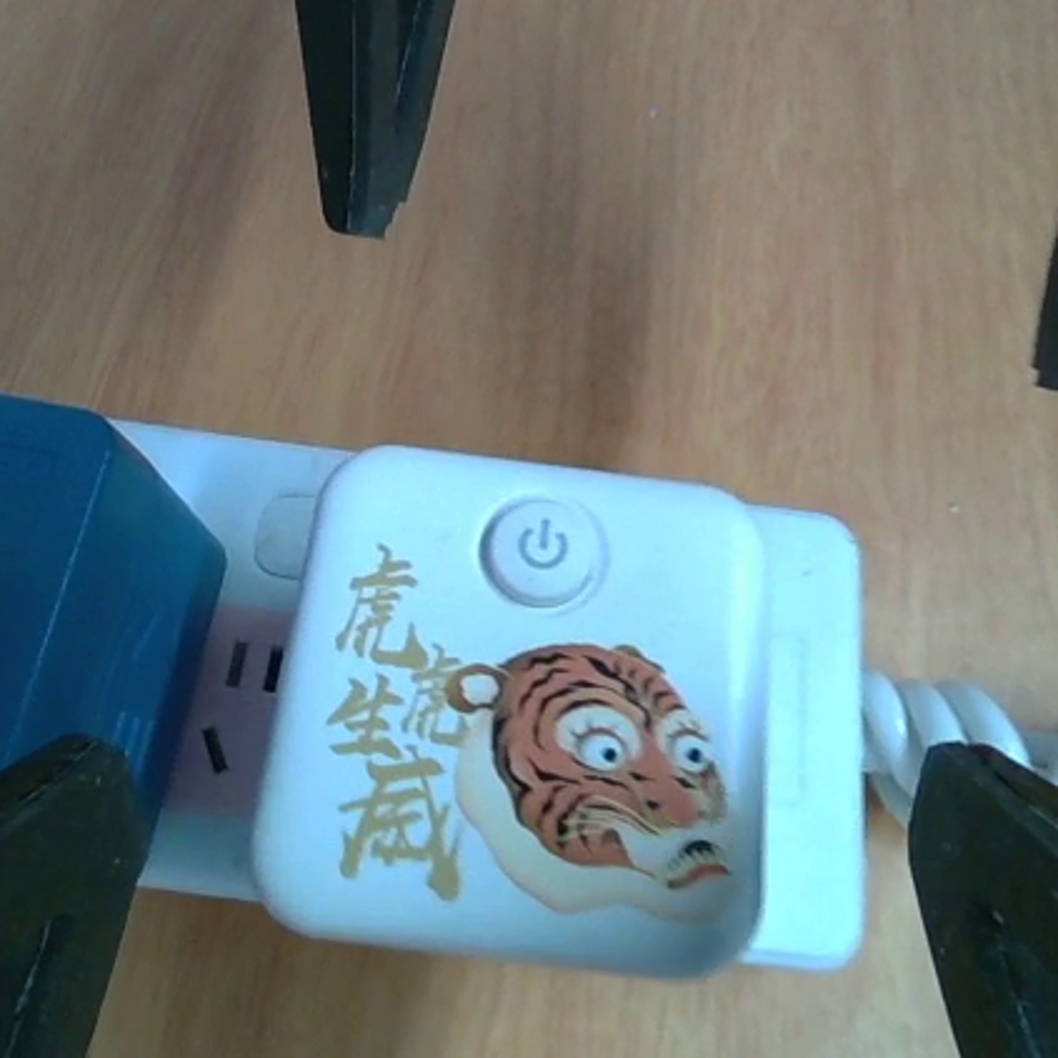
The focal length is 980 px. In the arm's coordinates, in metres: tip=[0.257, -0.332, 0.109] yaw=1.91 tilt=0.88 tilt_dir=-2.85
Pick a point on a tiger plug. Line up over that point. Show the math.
Tiger plug: at (529, 934)
Where the gripper would land: (520, 805)
Gap right in the picture ≈ 0.001 m
Gap up in the picture ≈ -0.013 m
Picture right, in the arm's axes = (cos(yaw), sin(yaw)) = (cos(1.91), sin(1.91)) = (-0.333, 0.943)
Picture up, in the arm's axes = (-sin(yaw), cos(yaw)) = (-0.943, -0.333)
Move = gap right · picture right + gap up · picture up = 0.001 · (-0.333, 0.943) + (-0.013) · (-0.943, -0.333) = (0.012, 0.005) m
Goal = tip + move = (0.257, -0.332) + (0.012, 0.005) = (0.269, -0.327) m
Length of the move = √(0.012² + 0.005²) = 0.013 m
Already lined up (within 0.02 m)? 0.013 < 0.02, so yes
